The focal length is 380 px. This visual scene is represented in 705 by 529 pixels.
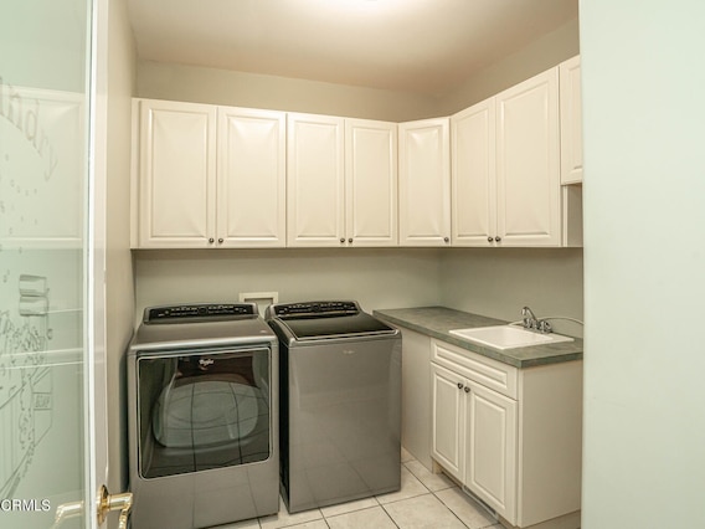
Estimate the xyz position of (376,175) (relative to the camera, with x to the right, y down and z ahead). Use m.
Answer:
(0.17, -0.64, 2.76)

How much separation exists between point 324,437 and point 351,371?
0.39 meters

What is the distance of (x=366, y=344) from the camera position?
7.25ft

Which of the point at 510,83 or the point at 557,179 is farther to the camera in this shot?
the point at 510,83

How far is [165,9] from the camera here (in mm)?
1999

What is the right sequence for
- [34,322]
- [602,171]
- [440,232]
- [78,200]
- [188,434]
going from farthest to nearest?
[440,232], [188,434], [602,171], [78,200], [34,322]

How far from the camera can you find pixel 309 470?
6.89ft

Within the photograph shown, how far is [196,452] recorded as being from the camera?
1907 millimetres

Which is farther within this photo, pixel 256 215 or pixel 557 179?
pixel 256 215

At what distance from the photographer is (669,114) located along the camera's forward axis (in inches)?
31.3

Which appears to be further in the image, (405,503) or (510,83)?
(510,83)

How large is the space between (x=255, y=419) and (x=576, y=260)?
1973 mm

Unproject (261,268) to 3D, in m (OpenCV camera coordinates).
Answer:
(-0.67, 0.03, 2.79)

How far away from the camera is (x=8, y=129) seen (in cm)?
29

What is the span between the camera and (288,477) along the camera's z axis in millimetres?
2110

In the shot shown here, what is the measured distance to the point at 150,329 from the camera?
209cm

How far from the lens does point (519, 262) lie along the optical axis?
2.61 metres

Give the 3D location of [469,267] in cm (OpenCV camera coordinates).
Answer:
(91, 2, 305)

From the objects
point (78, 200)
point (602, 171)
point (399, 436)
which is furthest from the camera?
point (399, 436)

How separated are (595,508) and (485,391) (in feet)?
3.56

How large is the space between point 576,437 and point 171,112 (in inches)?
112

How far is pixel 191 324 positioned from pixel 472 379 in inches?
63.6

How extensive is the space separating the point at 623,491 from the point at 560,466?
1.22 metres
